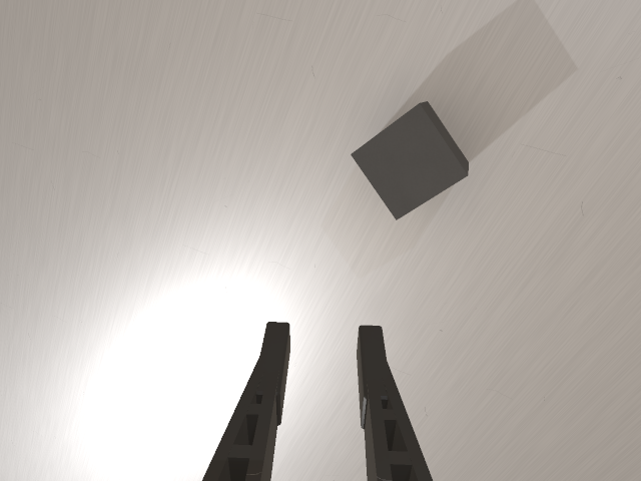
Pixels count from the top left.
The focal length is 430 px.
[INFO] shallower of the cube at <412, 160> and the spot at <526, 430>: the cube at <412, 160>
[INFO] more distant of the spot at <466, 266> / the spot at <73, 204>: the spot at <73, 204>
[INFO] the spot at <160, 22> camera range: 10.9 in
